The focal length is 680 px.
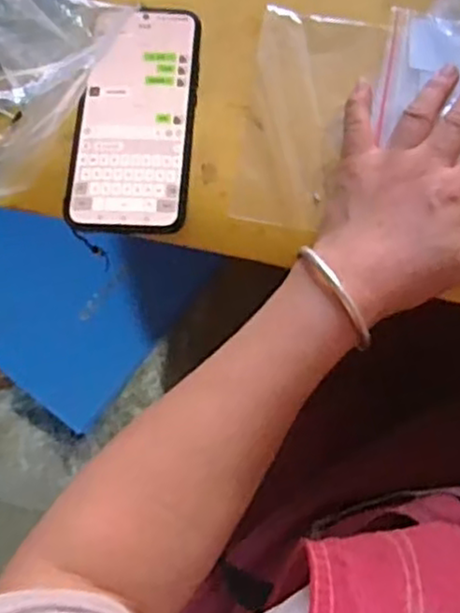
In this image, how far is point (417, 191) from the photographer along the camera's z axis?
0.393m

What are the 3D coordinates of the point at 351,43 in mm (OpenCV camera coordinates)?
(85, -185, 454)

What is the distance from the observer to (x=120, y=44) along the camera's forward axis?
46.0 centimetres

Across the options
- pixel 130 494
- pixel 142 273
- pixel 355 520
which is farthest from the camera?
pixel 142 273

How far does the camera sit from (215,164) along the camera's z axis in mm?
453

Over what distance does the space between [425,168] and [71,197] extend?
0.226 m

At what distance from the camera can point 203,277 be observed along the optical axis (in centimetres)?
81.3

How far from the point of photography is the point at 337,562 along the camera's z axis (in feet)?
0.991

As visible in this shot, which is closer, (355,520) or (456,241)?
(456,241)

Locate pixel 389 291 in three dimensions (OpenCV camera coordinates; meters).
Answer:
(0.092, -0.009, 0.387)

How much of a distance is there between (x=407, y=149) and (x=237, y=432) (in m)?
0.197

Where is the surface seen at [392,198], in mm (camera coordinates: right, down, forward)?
(97, -65, 397)

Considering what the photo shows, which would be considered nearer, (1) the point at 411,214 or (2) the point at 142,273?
(1) the point at 411,214

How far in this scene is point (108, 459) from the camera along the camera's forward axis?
14.67 inches

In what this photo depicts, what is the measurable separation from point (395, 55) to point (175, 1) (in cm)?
16.6

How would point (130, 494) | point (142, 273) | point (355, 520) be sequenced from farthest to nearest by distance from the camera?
point (142, 273)
point (355, 520)
point (130, 494)

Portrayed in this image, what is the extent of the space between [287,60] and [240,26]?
0.046 metres

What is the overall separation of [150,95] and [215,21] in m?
0.080

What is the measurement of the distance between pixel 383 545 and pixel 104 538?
133mm

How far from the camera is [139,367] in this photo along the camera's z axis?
80.8 centimetres

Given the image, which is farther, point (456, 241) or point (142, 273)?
point (142, 273)

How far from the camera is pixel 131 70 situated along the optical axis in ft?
1.501

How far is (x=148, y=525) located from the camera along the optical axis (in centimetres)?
35.7
